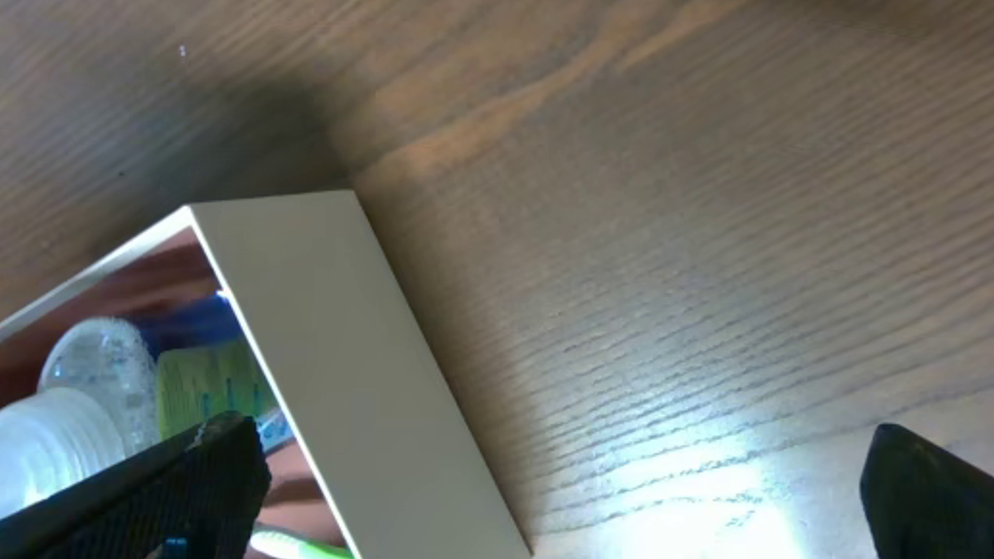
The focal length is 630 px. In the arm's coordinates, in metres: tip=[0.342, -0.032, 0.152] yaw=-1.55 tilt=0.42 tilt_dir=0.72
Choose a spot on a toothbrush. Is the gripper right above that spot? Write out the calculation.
Toothbrush: pixel (276, 542)
Where the gripper would land: (668, 285)
Error right in the image ≈ -0.189 m
Error up in the image ≈ -0.140 m
Image right, in the arm's axes = (cos(yaw), sin(yaw)) = (cos(-1.55), sin(-1.55)) = (0.021, -1.000)
Image up, in the arm's axes = (-sin(yaw), cos(yaw)) = (1.000, 0.021)
Move = error right × image right + error up × image up = -0.189 × (0.021, -1.000) + (-0.140) × (1.000, 0.021) = (-0.144, 0.186) m
Goal = tip + move = (0.342, -0.032) + (-0.144, 0.186) = (0.198, 0.154) m
Length of the move = √((-0.144)² + 0.186²) = 0.235 m
Lined up (within 0.02 m)? 0.235 ≥ 0.02, so no
